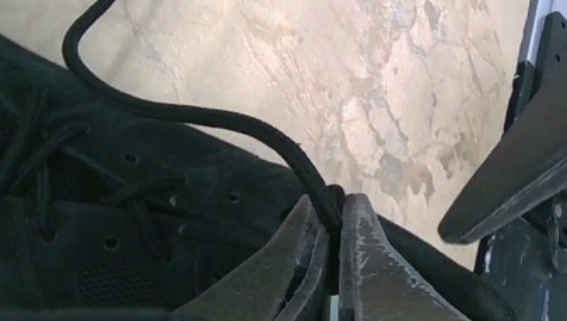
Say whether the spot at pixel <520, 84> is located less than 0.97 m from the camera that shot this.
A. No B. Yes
B.
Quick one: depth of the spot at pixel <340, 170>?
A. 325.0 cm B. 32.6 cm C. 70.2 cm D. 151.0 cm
B.
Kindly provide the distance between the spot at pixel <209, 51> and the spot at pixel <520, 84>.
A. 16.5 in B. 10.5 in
B.
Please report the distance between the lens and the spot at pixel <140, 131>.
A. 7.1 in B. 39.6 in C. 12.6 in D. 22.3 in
A.
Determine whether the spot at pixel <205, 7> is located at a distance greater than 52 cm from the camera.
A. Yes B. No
B.
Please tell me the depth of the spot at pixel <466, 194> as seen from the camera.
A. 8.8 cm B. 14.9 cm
B.
